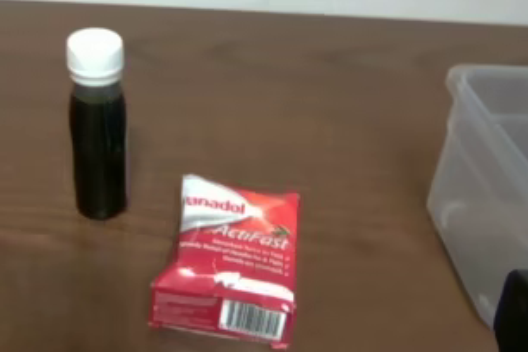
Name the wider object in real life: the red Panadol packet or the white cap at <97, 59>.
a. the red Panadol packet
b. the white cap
a
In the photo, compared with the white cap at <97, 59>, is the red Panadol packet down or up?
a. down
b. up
a
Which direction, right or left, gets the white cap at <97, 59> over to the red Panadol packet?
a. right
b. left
a
